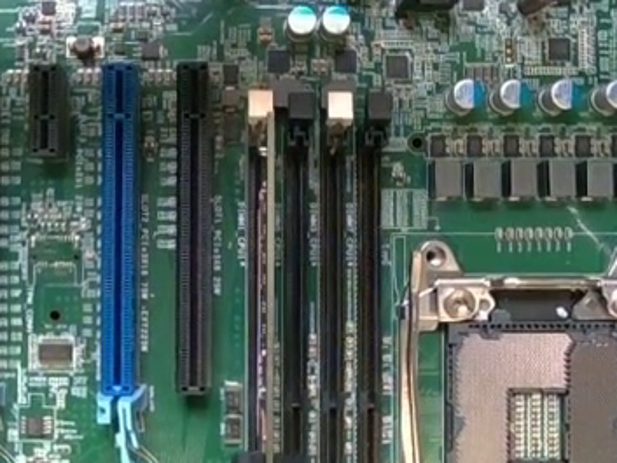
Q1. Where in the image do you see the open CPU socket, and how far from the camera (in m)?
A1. (532,404), 0.202 meters

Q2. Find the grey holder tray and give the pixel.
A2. Not in frame

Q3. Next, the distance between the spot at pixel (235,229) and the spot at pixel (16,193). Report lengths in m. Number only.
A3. 0.064

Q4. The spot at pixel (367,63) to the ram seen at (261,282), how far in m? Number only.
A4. 0.069

